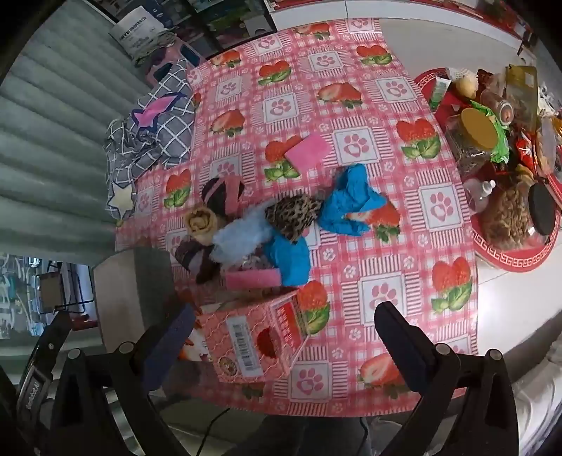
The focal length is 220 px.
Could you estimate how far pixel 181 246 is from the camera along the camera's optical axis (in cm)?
34.0

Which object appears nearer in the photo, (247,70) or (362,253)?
(362,253)

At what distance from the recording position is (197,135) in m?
0.43

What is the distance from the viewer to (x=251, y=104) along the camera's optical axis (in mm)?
401

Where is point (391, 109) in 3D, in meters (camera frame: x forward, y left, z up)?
(0.315, -0.202, 0.243)

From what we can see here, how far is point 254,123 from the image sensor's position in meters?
0.39

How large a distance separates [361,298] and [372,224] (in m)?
0.11

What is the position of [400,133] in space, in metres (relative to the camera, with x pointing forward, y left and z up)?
(0.307, -0.207, 0.187)

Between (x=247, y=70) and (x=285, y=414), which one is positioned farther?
(x=247, y=70)

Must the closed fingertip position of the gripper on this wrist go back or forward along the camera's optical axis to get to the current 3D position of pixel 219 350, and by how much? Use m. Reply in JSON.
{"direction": "forward", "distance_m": 0.061}

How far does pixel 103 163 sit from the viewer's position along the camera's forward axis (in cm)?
74.9

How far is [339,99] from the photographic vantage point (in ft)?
1.14

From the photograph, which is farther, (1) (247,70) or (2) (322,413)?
(1) (247,70)

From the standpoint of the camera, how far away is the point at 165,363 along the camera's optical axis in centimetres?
7.1

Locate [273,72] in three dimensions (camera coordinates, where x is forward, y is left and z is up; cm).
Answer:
(40.0, 2.2, 39.5)

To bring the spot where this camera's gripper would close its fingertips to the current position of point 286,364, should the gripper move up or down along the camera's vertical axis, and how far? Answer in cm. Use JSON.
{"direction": "down", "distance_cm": 8.2}

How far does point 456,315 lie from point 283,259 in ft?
0.96

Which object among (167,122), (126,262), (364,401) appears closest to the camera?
(364,401)

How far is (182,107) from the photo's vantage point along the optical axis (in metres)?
0.40

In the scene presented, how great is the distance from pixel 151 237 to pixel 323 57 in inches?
22.81

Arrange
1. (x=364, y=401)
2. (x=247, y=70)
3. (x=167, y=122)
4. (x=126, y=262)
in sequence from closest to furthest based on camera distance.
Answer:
(x=364, y=401) < (x=126, y=262) < (x=167, y=122) < (x=247, y=70)

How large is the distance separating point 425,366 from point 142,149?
0.60 meters

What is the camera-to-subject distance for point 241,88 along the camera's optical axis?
1.375ft

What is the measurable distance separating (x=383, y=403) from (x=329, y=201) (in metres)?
0.31

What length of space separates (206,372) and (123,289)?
0.737 ft

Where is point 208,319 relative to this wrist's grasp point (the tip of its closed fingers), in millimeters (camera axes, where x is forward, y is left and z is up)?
(69, 76, -43)

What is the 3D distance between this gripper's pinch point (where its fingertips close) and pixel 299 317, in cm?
16.6
